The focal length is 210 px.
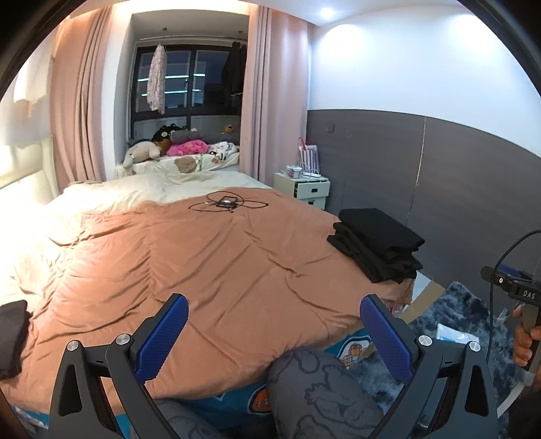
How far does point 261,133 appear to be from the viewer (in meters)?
1.713

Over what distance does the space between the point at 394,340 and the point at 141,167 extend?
1.856 metres

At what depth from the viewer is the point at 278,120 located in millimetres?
1745

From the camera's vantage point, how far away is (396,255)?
21.21 inches

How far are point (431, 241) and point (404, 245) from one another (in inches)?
36.66

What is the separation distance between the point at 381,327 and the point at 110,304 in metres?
0.584

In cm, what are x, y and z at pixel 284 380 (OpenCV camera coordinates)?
(2.0, 25.3, 27.9)

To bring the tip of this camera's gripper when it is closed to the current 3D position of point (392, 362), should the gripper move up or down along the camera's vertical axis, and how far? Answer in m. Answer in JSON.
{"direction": "down", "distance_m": 0.026}

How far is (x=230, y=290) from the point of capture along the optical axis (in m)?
0.504

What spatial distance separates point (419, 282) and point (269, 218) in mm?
1146

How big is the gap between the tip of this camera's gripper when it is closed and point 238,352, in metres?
0.302

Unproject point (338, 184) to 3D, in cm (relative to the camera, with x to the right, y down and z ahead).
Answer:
(61.8, -43.6, 184.1)

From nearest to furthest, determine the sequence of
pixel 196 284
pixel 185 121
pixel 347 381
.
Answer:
pixel 347 381 → pixel 196 284 → pixel 185 121

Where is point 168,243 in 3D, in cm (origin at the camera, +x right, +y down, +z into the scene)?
(-37.5, 4.7, 67.0)

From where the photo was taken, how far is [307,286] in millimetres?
532

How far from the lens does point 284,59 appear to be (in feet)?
4.763

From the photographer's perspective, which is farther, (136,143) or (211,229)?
(136,143)

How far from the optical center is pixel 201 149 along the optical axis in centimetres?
174.1

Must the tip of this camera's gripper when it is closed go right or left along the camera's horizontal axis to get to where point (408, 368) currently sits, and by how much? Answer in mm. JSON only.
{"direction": "right", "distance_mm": 54}

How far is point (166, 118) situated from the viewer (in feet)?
6.529

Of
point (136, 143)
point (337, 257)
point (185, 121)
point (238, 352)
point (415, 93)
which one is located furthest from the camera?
point (185, 121)

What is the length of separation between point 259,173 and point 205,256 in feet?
4.676

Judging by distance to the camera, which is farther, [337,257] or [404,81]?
[404,81]

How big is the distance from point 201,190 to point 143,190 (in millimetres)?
368

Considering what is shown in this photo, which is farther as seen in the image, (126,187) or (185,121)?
(185,121)

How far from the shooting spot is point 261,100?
62.15 inches

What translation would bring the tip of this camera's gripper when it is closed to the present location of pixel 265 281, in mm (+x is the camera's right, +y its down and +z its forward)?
(-20, 103, 414)
